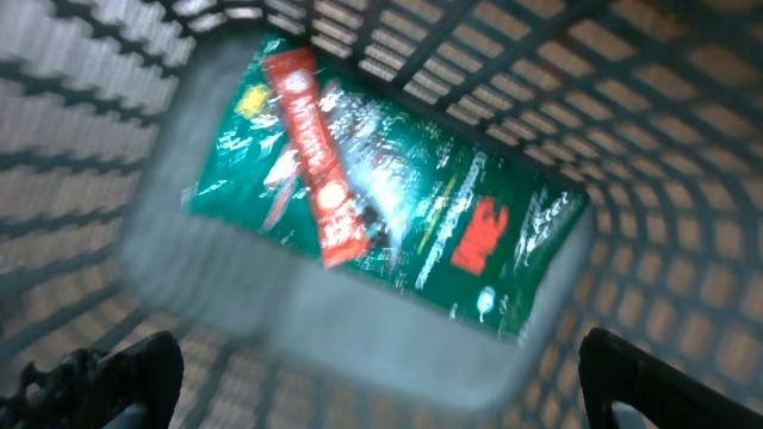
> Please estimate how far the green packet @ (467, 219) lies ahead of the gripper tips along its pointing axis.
Approximately 215 mm.
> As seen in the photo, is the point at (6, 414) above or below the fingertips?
In the photo, the point at (6, 414) is below the fingertips.
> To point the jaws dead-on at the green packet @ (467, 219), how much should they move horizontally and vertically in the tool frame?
Shift 70 mm to the right and 72 mm down.
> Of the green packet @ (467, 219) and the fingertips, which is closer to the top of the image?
The green packet @ (467, 219) is closer to the top edge than the fingertips.
